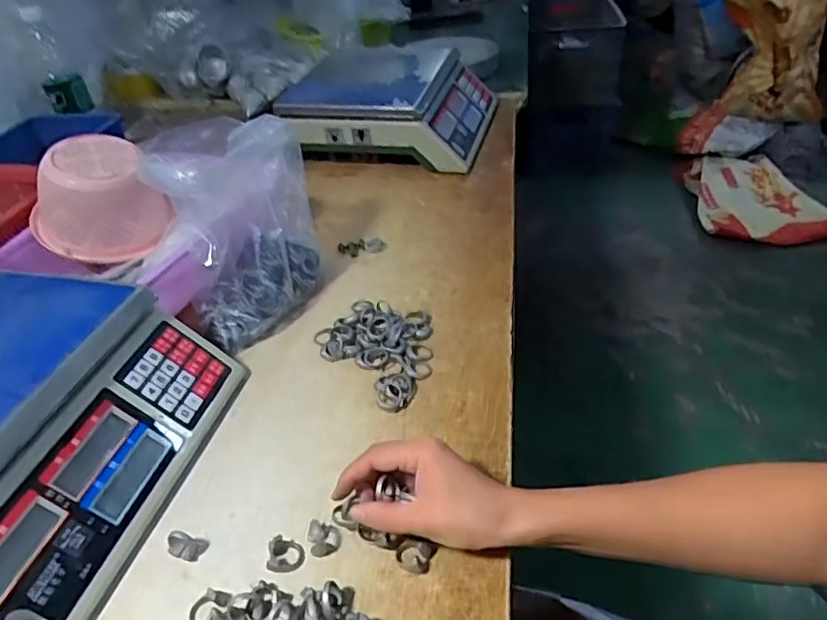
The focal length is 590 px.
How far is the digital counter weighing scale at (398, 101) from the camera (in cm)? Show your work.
Opposite edges: (281, 92), (488, 129)
Actual size ~ 35.2 cm
Size in pixels = sqrt((488 - 281)**2 + (129 - 92)**2) = 210 px
Depth = focal length * actual size / size in pixels = 590 * 35.2 / 210 = 98.9 cm
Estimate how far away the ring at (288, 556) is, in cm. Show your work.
Opposite edges: (268, 553), (305, 553)
Actual size ~ 2.6 cm
Size in pixels = 305 - 268 = 37 px
Depth = focal length * actual size / size in pixels = 590 * 2.6 / 37 = 41.5 cm
